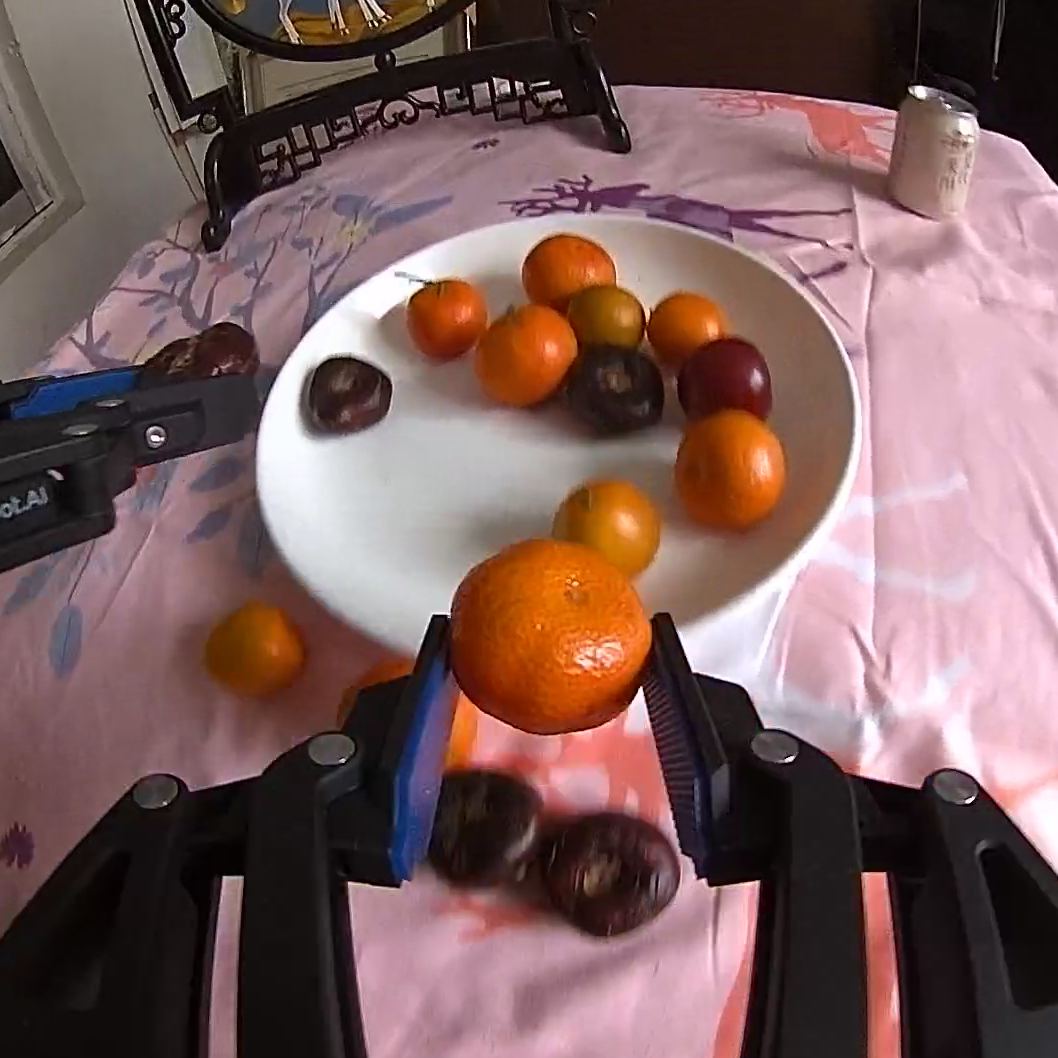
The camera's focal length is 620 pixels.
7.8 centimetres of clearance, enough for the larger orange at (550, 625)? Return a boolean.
True
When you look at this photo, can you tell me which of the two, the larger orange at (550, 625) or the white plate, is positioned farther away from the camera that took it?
The white plate
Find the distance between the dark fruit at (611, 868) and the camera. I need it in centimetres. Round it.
15 centimetres
